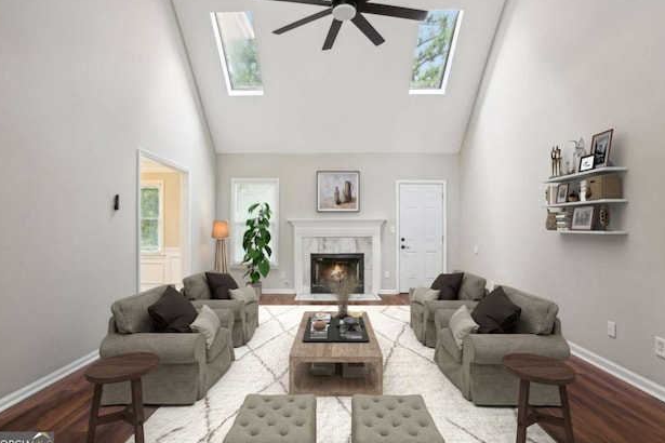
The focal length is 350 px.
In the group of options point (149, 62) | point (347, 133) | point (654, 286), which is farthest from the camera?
point (347, 133)

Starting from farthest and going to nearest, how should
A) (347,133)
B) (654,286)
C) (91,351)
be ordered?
(347,133) > (91,351) > (654,286)

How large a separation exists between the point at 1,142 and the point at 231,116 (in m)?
4.08

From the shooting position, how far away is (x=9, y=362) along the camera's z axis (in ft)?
8.35

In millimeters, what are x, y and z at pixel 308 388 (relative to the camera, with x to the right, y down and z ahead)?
(-193, 1353, 2819)

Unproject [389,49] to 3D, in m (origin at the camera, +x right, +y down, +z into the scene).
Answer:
(0.88, -2.63, 5.36)

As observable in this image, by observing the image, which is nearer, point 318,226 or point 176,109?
point 176,109

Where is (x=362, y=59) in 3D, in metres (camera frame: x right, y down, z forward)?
(0.47, -2.53, 5.49)

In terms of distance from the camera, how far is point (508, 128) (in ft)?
16.5

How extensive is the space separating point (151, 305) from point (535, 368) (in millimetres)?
2845

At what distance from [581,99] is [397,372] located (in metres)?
3.27

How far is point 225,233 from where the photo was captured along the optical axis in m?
6.20

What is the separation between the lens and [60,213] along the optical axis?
3035 millimetres

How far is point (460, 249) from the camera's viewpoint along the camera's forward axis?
6.87 meters

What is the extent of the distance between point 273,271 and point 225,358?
145 inches

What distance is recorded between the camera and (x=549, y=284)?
4104 millimetres

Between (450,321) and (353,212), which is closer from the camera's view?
(450,321)

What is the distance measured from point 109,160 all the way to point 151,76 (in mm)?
1451

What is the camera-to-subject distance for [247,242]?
613 centimetres

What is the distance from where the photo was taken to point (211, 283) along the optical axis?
13.4 ft

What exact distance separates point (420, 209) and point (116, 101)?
5224 millimetres

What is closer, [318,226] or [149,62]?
[149,62]

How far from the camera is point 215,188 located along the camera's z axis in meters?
6.88
